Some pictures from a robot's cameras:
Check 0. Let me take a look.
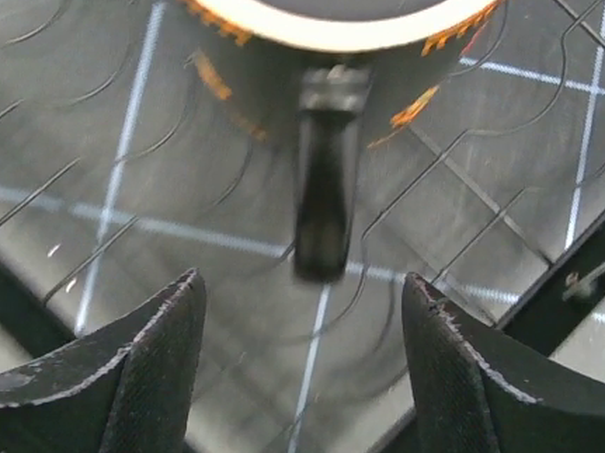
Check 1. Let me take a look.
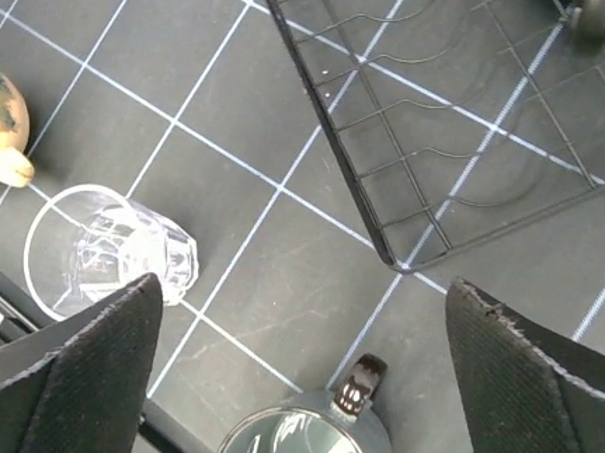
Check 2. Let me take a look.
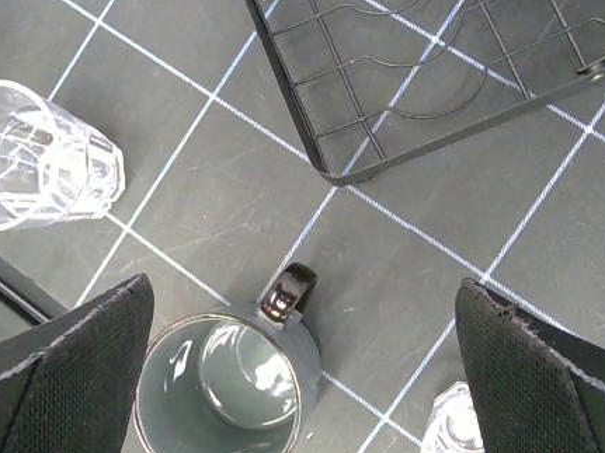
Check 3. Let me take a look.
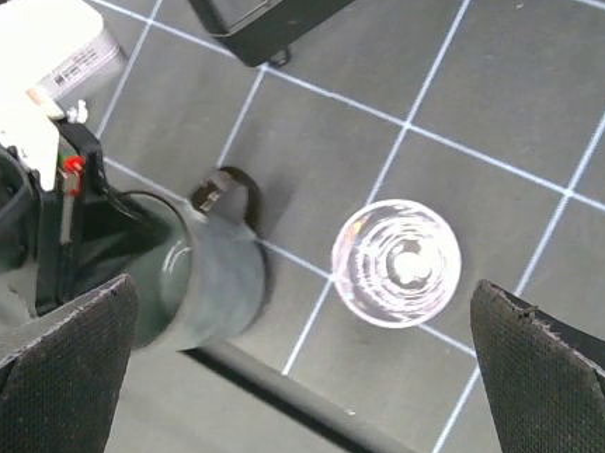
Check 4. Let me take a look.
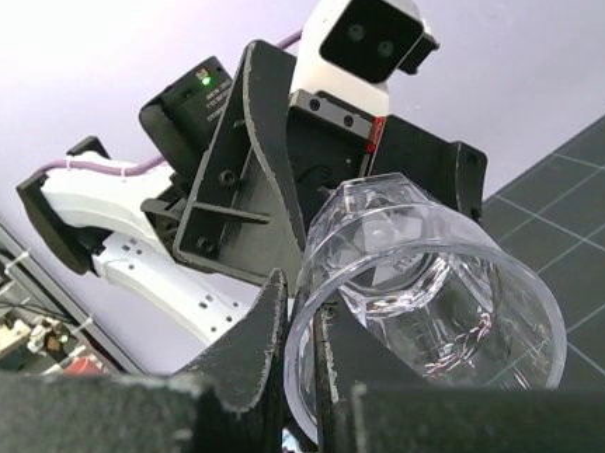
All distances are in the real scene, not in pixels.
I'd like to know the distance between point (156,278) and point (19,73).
38.3 centimetres
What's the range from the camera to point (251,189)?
22.3 centimetres
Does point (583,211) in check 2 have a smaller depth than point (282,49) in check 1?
Yes
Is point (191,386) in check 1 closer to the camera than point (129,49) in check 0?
No
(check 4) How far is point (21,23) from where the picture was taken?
70.9 centimetres
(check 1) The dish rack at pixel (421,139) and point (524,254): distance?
10.0 centimetres
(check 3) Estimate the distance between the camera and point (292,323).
36.1 centimetres
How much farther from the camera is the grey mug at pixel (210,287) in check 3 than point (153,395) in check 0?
19.5 centimetres
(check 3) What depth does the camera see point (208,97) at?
39.2 centimetres
